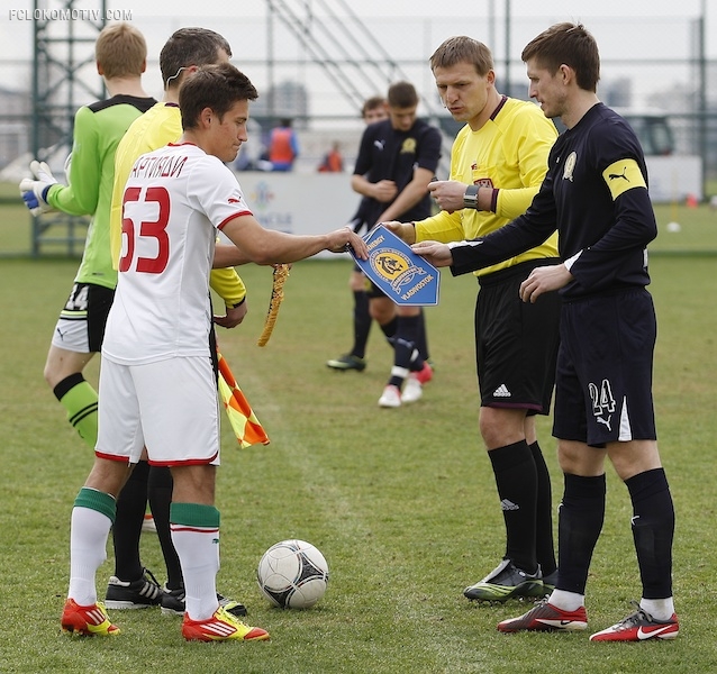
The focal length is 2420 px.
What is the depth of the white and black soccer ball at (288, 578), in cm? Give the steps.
Endpoints: (257, 574), (328, 574)
Actual size ~ 26.7 cm
Size in pixels = 328 - 257 = 71 px
Depth = focal length * actual size / size in pixels = 2420 * 26.7 / 71 = 910.1 cm
